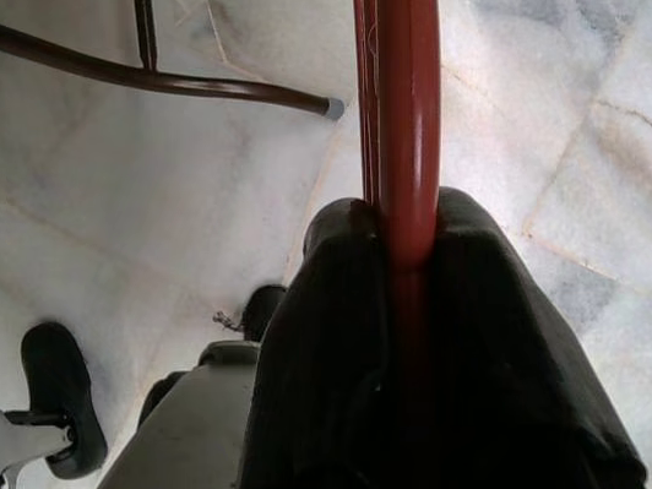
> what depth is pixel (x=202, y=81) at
51.5 cm
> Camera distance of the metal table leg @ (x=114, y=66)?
46.9 cm
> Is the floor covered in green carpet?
No, the floor is pale marble-like tile.
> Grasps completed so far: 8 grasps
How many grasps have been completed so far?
So far, 8 grasps have been completed.
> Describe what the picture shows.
A gripper with dark jaws is closed around a glossy red bar above a pale marble-like tiled floor, with a dark brown metal leg at the upper left and black and white parts at the lower left.
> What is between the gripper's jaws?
A red bar
